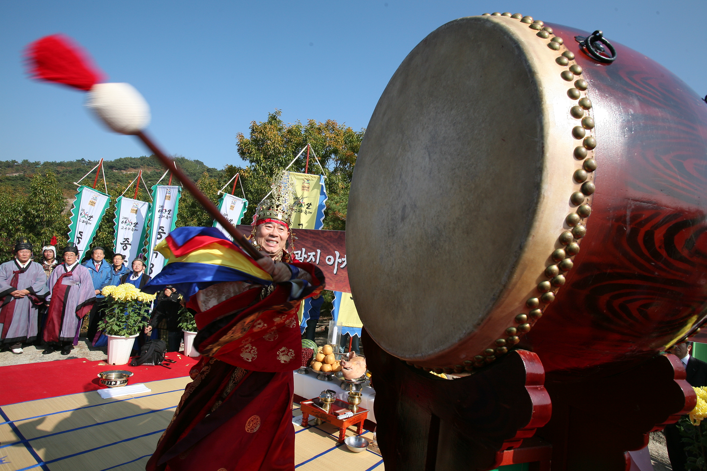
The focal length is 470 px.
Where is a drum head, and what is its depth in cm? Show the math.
Position in the image: (459, 191)
Endpoints: (417, 361), (505, 19)
Apparent size = √((505 − 417)² + (361 − 19)²) = 353 px
Real size ≈ 128.1 cm
Distance = focal length × real size ÷ apparent size = 470 × 128.1 ÷ 353 = 170.6 cm
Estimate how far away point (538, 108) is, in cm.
146.3
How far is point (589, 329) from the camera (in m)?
1.57
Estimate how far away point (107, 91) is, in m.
1.70
